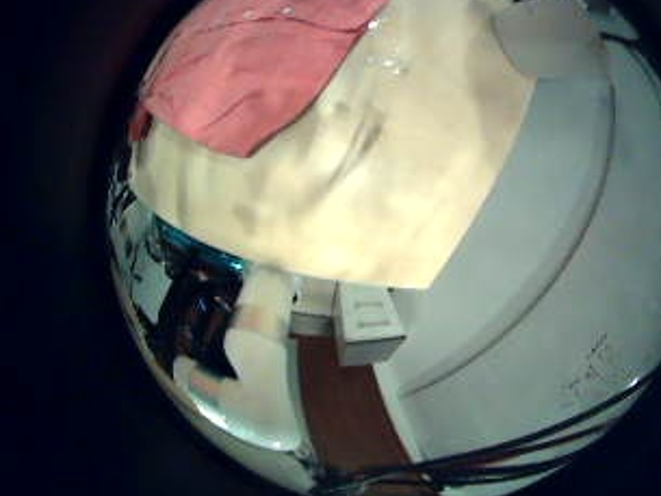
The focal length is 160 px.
<question>How far do you reckon pixel 352,167 is from pixel 323,304 (centimetres)? Round it. Return JSON.</question>
<answer>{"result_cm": 149}</answer>
<question>How much farther than pixel 352,167 is pixel 323,304 from the camera (centimetres)? Round it. Return JSON.</question>
<answer>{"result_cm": 136}</answer>
<question>Which is further off, pixel 462,248 or pixel 304,213? Return JSON.</question>
<answer>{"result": "pixel 462,248"}</answer>
<question>Is the camera more than 40 cm away from pixel 406,209? Return JSON.</question>
<answer>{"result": false}</answer>
